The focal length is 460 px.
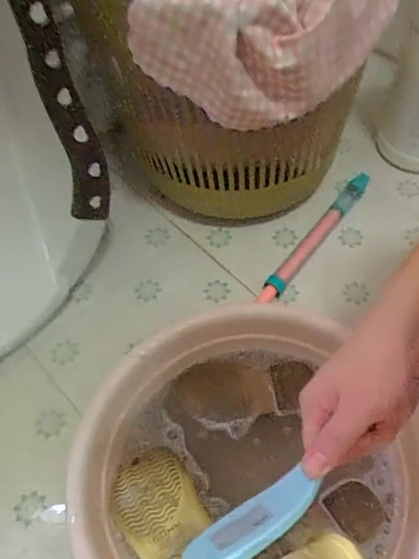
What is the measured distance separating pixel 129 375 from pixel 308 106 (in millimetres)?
359

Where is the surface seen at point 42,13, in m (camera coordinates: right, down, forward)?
(-0.152, -0.243, 0.477)

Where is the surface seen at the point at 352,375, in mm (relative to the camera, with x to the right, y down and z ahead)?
(101, 68, 316)

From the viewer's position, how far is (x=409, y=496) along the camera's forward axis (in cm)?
42.0

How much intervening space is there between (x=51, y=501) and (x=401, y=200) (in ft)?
2.24

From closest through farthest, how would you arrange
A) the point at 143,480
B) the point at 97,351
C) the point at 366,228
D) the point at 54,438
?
the point at 143,480 < the point at 54,438 < the point at 97,351 < the point at 366,228

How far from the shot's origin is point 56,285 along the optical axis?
696mm

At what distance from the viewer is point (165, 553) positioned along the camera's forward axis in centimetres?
42.2

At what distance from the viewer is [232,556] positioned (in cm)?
25.9

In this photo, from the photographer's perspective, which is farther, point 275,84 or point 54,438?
point 54,438

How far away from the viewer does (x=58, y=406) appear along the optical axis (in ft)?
2.10

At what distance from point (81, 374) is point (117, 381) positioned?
0.19 meters

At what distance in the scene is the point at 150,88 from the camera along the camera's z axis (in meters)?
0.56

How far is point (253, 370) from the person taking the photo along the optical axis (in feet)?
1.79

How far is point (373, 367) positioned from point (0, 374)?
1.778 ft

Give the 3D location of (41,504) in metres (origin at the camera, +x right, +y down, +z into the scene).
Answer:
(-0.207, 0.278, 0.562)

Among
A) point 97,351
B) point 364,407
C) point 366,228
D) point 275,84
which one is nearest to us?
point 364,407

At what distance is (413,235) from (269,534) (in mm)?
593

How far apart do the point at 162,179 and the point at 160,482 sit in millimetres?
442

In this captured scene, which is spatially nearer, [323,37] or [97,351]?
[323,37]

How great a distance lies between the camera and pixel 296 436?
503 mm

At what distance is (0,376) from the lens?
2.172 ft

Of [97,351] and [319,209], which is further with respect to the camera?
[319,209]
